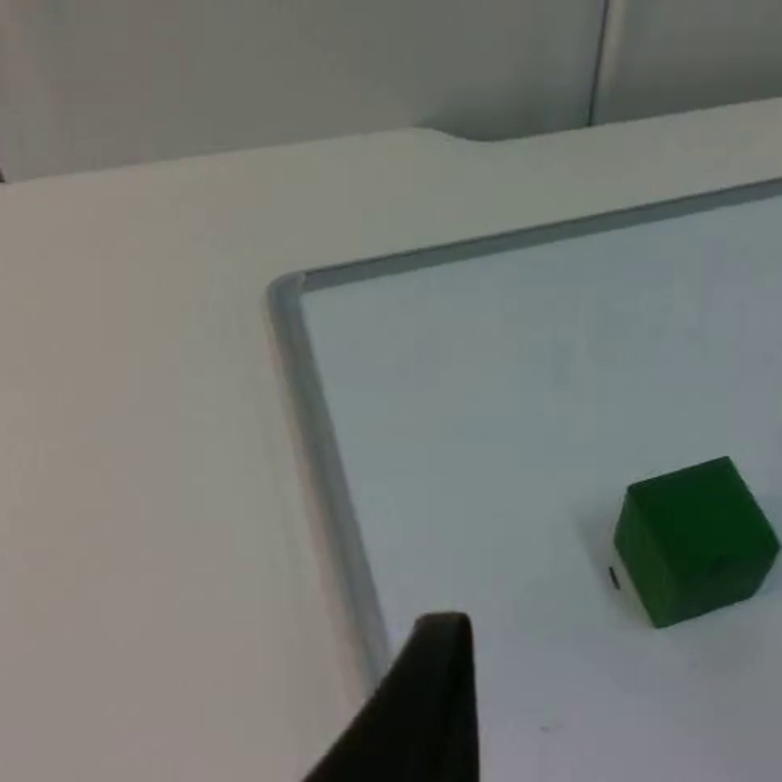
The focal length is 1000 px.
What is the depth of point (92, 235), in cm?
58.6
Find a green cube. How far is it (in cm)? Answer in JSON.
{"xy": [696, 543], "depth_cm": 40.6}
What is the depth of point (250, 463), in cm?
48.8
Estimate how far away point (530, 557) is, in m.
0.458
